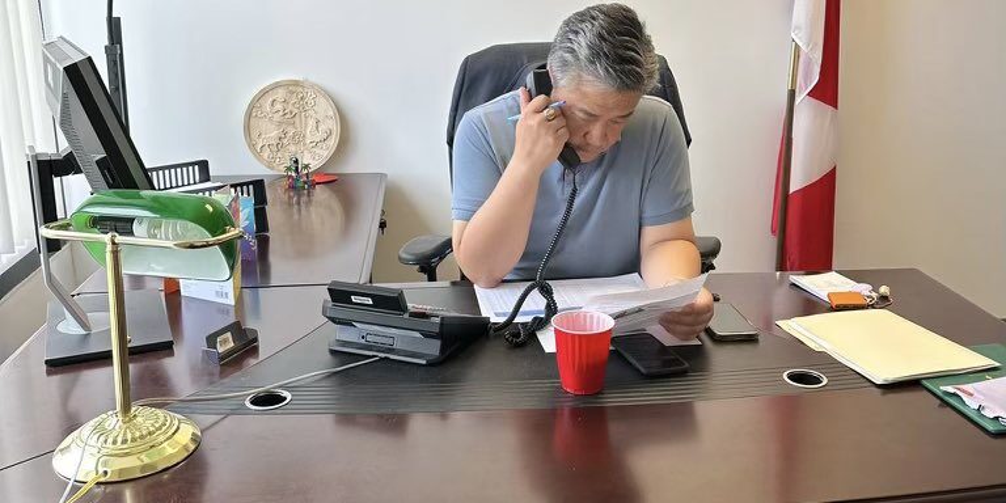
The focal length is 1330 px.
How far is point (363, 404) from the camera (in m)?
1.857
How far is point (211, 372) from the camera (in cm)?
195.6
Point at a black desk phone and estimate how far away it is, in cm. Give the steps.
Location: (394, 325)
Endpoints: (321, 311), (482, 335)
Span in the image = √((482 − 321)² + (335 − 311)²) = 163 px
True span ≈ 24.6 cm
Depth = focal length × true span ÷ span in the image = 1330 × 24.6 ÷ 163 = 200.7 cm
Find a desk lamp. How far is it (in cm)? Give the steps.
Location: (144, 253)
Endpoints: (115, 481), (160, 193)
Span in the image = √((160 − 115)² + (481 − 193)²) = 291 px
True span ≈ 37.8 cm
Depth = focal length × true span ÷ span in the image = 1330 × 37.8 ÷ 291 = 172.8 cm
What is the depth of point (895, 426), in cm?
180.3
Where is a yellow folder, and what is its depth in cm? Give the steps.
Location: (887, 346)
Endpoints: (790, 322), (997, 364)
Span in the image = √((997 − 790)² + (364 − 322)²) = 211 px
True span ≈ 32.2 cm
Depth = focal length × true span ÷ span in the image = 1330 × 32.2 ÷ 211 = 203.0 cm
